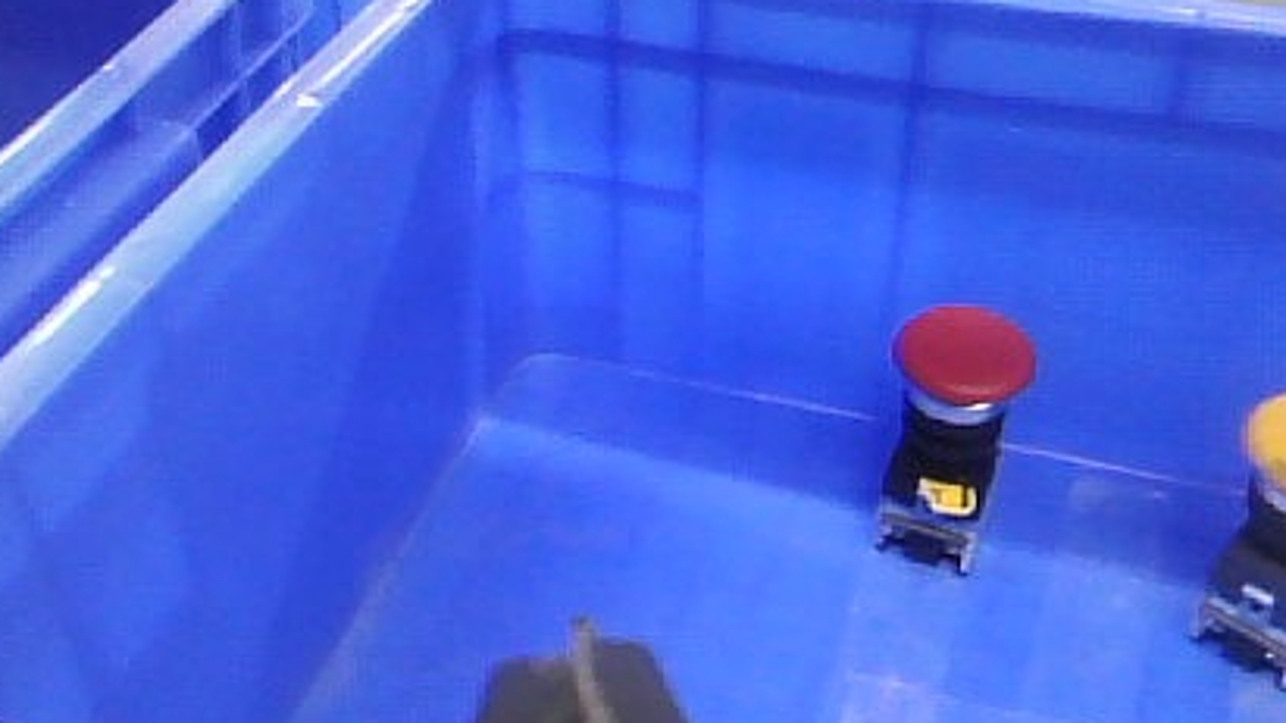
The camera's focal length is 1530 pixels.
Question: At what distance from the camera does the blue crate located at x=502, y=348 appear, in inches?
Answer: Approximately 20.3 inches.

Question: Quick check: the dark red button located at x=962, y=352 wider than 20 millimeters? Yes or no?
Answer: Yes.

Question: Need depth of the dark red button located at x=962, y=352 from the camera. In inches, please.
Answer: Approximately 16.4 inches.

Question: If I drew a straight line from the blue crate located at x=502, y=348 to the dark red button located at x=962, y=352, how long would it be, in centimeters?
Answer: Approximately 16.3 centimeters.

